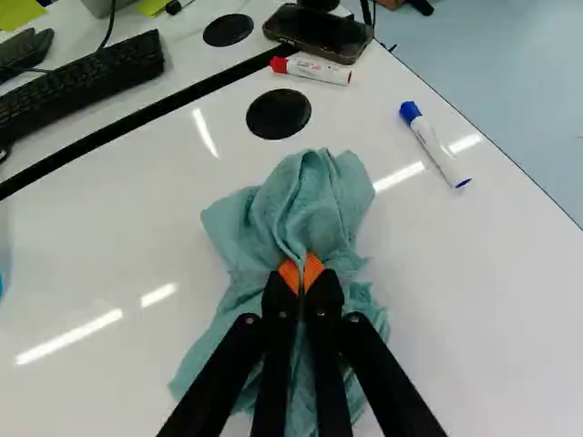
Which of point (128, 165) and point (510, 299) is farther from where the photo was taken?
point (128, 165)

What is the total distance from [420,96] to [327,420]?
1.127ft

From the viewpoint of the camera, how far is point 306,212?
143 millimetres

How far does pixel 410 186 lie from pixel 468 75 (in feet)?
5.381

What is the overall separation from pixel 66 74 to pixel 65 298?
36.0 centimetres

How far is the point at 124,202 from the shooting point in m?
0.270

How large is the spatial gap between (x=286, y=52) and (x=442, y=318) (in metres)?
0.413

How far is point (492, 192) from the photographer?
22.4 centimetres

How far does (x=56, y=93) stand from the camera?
1.037 feet

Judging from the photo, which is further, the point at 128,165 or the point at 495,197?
the point at 128,165

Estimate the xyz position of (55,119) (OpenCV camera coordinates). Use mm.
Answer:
(-397, -174, 339)

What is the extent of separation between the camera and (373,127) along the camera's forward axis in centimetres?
27.0

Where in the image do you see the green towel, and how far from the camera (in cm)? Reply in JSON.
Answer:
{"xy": [314, 205], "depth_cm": 14.5}

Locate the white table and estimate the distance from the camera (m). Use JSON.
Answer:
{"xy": [109, 237], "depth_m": 0.255}

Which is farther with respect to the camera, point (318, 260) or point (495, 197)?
point (495, 197)

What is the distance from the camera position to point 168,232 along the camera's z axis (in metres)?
0.249

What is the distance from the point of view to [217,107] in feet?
1.024

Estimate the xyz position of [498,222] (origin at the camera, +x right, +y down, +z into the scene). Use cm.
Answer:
(19.9, -0.4, 21.3)

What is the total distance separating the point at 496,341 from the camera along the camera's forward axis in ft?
0.588
